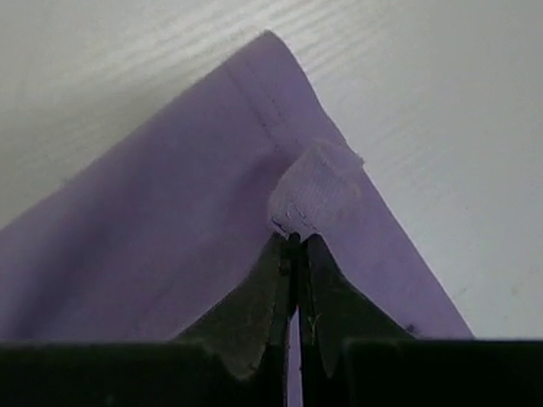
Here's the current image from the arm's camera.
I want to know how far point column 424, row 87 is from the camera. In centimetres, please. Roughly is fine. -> 21 centimeters
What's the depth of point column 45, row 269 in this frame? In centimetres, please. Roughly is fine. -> 18 centimeters
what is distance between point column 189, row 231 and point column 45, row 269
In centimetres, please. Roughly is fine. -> 5 centimeters
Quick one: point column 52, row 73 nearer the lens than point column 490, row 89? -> yes
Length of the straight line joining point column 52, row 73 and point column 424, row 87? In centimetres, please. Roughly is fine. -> 13 centimeters
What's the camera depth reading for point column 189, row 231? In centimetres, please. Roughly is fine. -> 19 centimeters
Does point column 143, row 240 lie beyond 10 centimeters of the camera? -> yes
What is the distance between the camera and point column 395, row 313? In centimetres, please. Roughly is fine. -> 21 centimeters
